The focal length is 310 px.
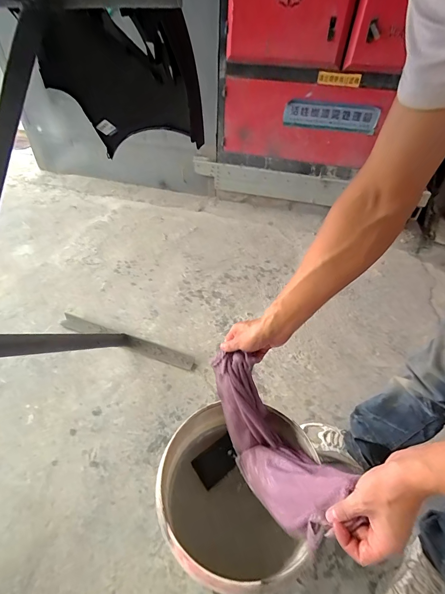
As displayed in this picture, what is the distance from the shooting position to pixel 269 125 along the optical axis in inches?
63.50

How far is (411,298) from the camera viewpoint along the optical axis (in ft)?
5.08

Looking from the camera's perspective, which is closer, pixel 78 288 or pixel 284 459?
pixel 284 459

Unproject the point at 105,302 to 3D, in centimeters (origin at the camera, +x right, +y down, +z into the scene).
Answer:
(-51.6, 2.3, 134.7)

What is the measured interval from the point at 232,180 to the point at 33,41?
1.39 meters

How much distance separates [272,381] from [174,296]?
581mm

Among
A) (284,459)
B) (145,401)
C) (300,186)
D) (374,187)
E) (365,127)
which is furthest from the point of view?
(300,186)

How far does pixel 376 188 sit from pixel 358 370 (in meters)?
0.98

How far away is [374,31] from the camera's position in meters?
1.22

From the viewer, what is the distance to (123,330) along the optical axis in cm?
124.8

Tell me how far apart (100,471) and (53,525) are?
5.97 inches

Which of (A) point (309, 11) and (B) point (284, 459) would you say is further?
(A) point (309, 11)

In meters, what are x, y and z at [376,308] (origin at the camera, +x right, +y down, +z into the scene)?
(0.754, 0.056, 1.496)

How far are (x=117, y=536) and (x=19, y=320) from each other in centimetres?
87.7

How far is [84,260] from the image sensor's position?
1.57 m

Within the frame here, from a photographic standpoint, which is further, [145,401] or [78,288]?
[78,288]

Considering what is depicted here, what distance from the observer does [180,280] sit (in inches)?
59.35

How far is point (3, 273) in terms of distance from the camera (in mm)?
1405

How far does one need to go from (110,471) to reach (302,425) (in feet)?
1.95

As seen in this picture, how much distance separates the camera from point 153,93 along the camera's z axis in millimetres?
1054

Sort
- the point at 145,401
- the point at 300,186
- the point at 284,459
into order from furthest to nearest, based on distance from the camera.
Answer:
the point at 300,186 → the point at 145,401 → the point at 284,459

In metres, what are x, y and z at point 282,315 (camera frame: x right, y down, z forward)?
(0.090, 0.028, 0.462)

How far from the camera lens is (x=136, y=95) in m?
1.01
